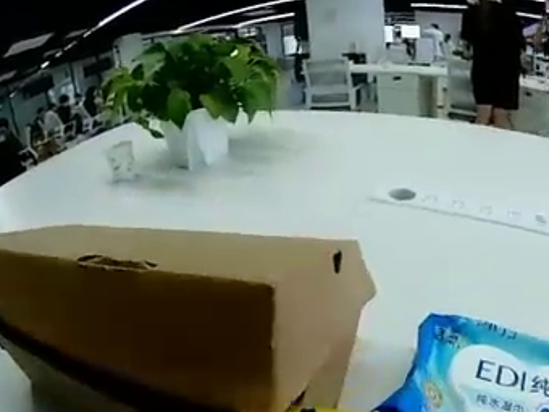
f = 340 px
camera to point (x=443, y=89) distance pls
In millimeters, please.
2883
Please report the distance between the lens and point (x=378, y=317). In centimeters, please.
27.7
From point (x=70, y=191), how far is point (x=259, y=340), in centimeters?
89.0
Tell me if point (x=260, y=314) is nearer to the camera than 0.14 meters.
yes
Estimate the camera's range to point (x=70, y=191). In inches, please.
31.1
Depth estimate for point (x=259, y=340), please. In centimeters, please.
8.6
